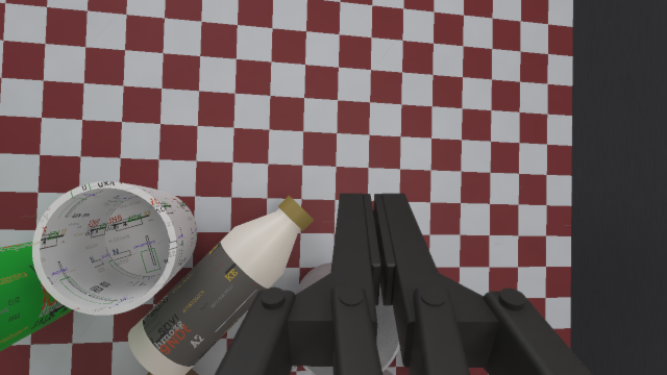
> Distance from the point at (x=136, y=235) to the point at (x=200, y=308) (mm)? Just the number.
97
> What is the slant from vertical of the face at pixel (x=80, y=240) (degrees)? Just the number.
3
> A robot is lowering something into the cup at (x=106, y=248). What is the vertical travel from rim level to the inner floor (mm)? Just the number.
84
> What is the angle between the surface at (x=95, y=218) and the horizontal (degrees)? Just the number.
87
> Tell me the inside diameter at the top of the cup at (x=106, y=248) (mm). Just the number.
78
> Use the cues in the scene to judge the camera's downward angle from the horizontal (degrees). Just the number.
81
